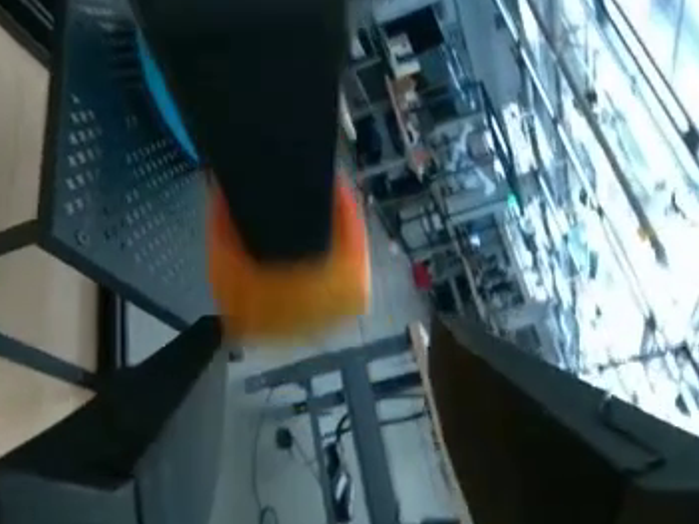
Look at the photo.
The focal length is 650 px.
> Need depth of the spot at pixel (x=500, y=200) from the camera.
473.5 centimetres
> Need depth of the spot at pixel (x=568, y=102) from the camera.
466.2 centimetres
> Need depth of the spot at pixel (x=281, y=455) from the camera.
318.6 centimetres
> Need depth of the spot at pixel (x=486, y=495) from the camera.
8.9 centimetres
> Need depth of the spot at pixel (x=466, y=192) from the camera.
471.9 centimetres
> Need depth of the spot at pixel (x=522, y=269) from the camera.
479.6 centimetres
